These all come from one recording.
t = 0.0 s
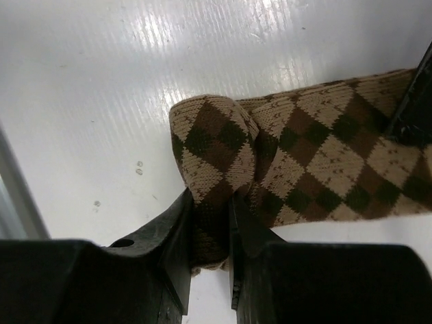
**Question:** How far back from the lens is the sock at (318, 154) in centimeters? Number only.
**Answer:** 14.4

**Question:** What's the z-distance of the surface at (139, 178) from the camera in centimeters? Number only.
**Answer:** 17.5

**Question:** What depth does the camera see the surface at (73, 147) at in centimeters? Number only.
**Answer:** 17.8

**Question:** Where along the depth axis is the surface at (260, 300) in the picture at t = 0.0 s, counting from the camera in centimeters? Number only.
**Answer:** 3.0

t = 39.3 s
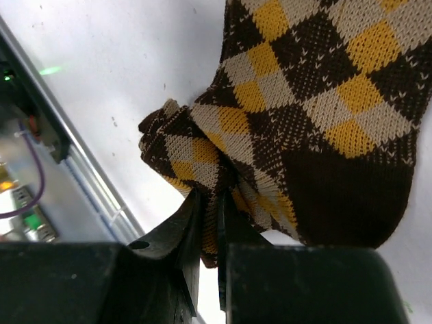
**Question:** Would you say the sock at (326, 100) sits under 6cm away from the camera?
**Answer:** no

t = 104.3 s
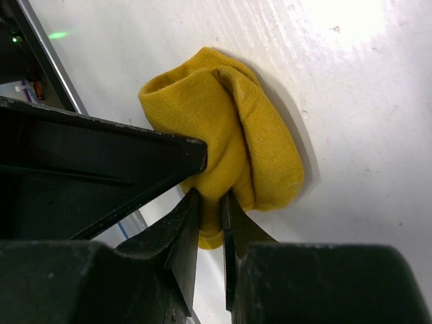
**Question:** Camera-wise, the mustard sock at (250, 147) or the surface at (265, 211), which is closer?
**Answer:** mustard sock at (250, 147)

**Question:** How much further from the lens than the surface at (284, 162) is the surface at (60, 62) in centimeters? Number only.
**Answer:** 16.8

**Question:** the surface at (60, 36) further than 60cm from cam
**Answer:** no

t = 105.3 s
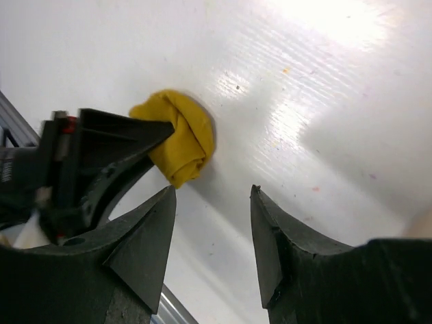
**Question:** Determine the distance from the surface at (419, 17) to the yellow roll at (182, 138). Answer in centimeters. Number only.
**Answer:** 18.7

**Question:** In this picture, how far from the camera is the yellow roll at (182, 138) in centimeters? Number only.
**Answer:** 25.0

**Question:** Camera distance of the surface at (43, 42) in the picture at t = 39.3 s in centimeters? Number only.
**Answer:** 26.0

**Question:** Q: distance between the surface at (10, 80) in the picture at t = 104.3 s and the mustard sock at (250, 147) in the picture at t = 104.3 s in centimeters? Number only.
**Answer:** 32.1

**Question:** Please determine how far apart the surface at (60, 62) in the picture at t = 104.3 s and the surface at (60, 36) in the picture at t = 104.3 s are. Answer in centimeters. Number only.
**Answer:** 3.8

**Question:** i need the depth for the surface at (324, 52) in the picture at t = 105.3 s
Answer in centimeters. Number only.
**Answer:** 18.1

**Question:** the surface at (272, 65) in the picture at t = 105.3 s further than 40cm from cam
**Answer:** no

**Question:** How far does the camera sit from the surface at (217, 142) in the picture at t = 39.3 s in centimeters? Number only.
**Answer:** 12.0

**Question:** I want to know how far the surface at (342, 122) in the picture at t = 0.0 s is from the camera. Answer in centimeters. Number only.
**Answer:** 14.0

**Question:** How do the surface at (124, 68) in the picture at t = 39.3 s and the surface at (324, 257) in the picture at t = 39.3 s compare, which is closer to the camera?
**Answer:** surface at (324, 257) in the picture at t = 39.3 s

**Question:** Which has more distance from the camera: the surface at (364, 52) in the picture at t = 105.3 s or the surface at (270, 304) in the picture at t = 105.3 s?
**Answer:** surface at (364, 52) in the picture at t = 105.3 s

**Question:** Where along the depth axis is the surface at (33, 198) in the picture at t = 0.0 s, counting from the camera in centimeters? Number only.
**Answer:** 19.0

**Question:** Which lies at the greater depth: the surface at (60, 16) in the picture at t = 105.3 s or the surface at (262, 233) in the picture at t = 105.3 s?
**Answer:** surface at (60, 16) in the picture at t = 105.3 s

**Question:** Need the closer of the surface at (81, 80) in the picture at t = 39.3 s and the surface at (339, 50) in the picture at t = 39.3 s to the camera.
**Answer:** surface at (339, 50) in the picture at t = 39.3 s

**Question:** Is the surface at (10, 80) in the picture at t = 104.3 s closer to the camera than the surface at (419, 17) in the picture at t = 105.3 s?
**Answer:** no

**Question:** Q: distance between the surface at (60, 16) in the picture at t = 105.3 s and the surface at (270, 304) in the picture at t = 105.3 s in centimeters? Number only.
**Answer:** 43.8

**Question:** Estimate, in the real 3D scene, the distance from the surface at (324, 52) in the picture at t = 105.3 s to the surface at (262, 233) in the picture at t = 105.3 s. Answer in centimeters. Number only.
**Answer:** 14.2

